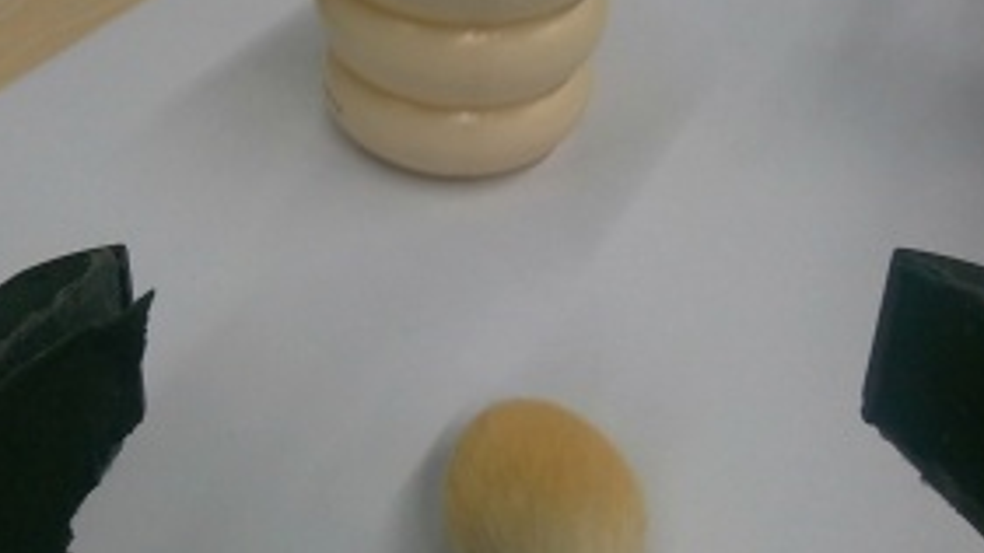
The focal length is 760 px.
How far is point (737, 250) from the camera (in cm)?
26.1
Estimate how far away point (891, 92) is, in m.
0.317
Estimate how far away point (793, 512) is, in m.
0.202
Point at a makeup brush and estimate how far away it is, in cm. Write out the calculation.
Position in the image: (544, 502)
Edge pixels: (446, 521), (646, 521)
Size in the image = 646 - 446 = 200 px
Real size ≈ 4.7 cm
Depth = focal length × real size / size in the image = 760 × 4.7 / 200 = 17.9 cm
